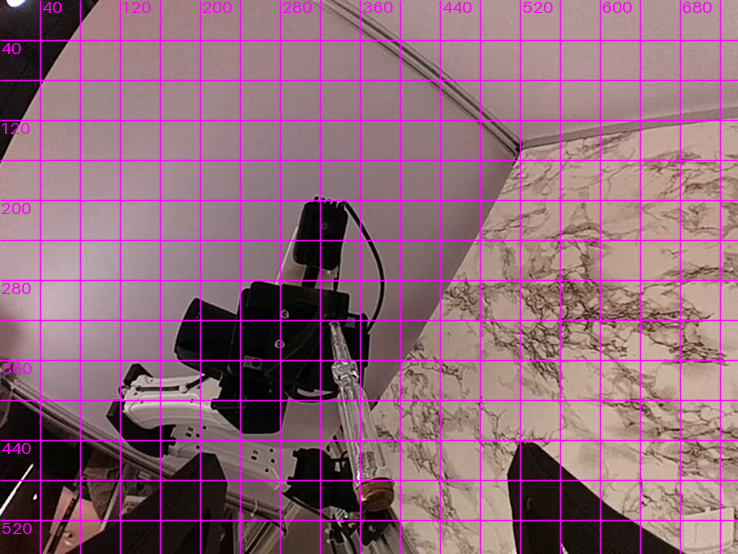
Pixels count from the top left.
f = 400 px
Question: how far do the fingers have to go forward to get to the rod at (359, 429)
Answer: 42 mm

